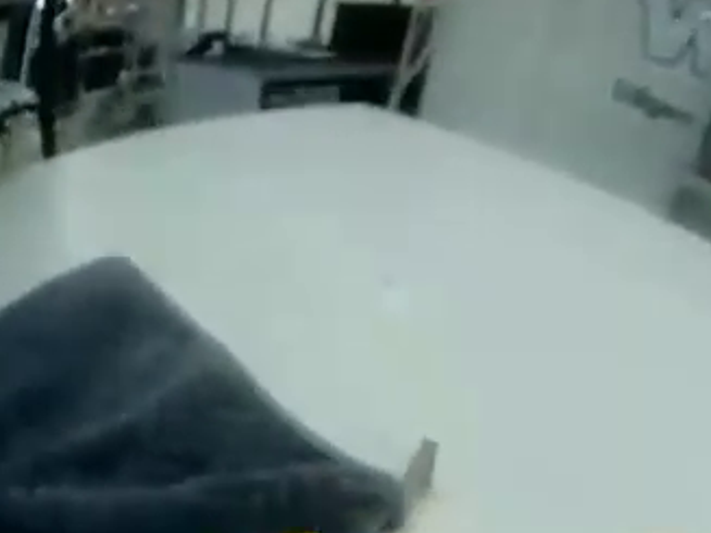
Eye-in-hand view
Could you estimate how far pixel (351, 242) is from the camera? -> 46.2 cm
Which one's further back, pixel (672, 475) or pixel (662, 142)? -> pixel (662, 142)
Depth estimate for pixel (518, 410), please. -> 27.2 cm
Estimate the camera's range to pixel (148, 199). -> 54.4 cm
Which is closer to the camera if you compare pixel (233, 179) and pixel (553, 135)? -> pixel (233, 179)
Please estimate how far pixel (148, 199) lies from pixel (518, 410). -> 49.4 cm
